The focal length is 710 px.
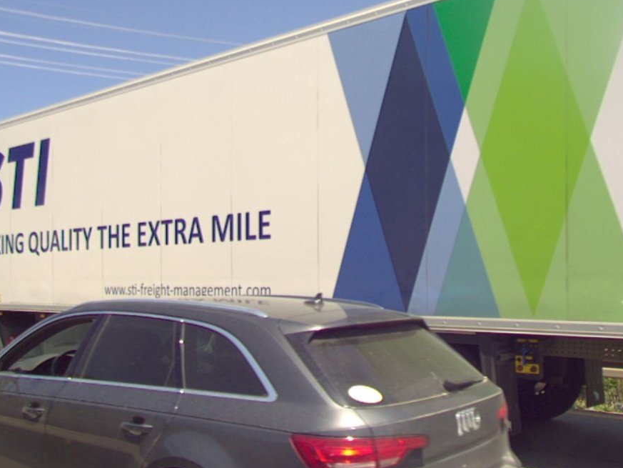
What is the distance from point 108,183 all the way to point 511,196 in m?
5.46

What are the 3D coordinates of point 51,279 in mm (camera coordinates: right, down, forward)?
(-3662, 627, 9912)

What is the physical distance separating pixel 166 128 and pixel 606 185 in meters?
5.04

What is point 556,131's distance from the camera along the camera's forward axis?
5.49m

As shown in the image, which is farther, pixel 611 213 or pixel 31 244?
pixel 31 244

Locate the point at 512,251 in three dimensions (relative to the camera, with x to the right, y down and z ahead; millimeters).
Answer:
(1574, 134, 5626)

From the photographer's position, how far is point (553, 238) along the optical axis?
5.44 metres

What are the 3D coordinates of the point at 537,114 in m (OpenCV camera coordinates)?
(1.73, -0.88, 5.56)

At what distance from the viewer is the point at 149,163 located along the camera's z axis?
858cm

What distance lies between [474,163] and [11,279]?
765 cm

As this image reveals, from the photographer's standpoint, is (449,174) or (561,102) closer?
(561,102)

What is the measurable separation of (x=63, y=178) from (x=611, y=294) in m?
7.34

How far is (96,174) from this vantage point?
927 centimetres

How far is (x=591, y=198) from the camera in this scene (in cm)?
529

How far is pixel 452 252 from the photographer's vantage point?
19.5 feet

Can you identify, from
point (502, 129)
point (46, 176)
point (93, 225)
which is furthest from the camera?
point (46, 176)

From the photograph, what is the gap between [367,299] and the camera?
3534 millimetres

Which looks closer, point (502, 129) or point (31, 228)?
point (502, 129)

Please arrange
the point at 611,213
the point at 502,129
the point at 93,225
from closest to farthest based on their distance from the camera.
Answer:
the point at 611,213 < the point at 502,129 < the point at 93,225

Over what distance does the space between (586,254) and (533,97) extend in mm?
1249

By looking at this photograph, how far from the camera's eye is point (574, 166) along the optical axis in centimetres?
534

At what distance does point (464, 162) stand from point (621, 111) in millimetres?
1242

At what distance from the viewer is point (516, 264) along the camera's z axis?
5.61 meters
